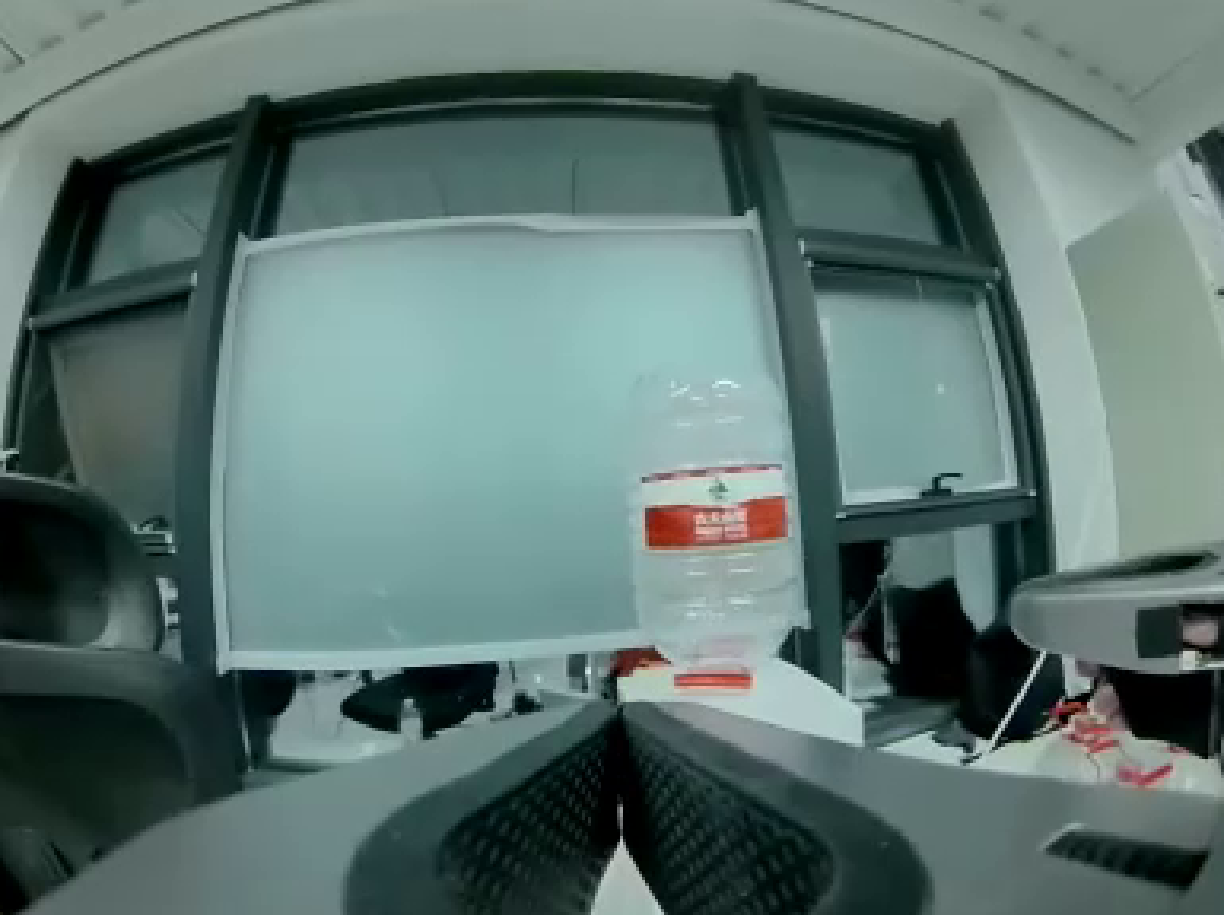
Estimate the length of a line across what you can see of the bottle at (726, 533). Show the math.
True size ≈ 20.4 cm
Edges: (634, 533), (793, 533)
Size in the image = 793 - 634 = 159 px
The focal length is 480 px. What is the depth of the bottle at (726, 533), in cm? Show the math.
Distance from the camera = focal length × true size / size in the image = 480 × 20.4 / 159 = 61.6 cm
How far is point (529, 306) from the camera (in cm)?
123.9
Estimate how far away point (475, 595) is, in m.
1.126
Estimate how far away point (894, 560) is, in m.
1.400
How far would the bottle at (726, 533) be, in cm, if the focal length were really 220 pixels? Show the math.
Distance from the camera = focal length × true size / size in the image = 220 × 20.4 / 159 = 28.2 cm
